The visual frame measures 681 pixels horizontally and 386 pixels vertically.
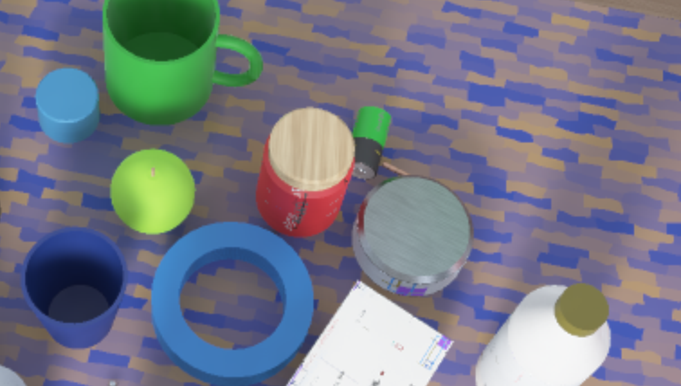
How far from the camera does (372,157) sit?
38.47 inches

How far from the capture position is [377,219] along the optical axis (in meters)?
0.946

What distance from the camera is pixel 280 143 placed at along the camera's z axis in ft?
2.924

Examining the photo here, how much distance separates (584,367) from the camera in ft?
2.743

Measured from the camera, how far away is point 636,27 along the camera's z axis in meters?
1.088

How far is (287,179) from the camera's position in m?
0.888
